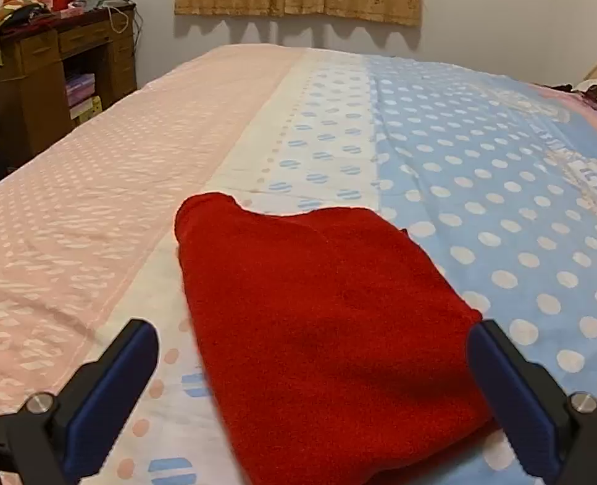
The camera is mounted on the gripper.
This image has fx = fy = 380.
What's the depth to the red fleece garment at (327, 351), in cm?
The camera is 18.1 cm from the red fleece garment at (327, 351).

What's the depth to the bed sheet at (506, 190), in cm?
The camera is 48.7 cm from the bed sheet at (506, 190).

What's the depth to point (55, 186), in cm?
The camera is 41.7 cm from point (55, 186).

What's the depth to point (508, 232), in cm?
The camera is 40.7 cm from point (508, 232).

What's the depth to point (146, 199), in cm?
The camera is 41.5 cm from point (146, 199).

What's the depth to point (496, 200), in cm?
The camera is 46.8 cm from point (496, 200).

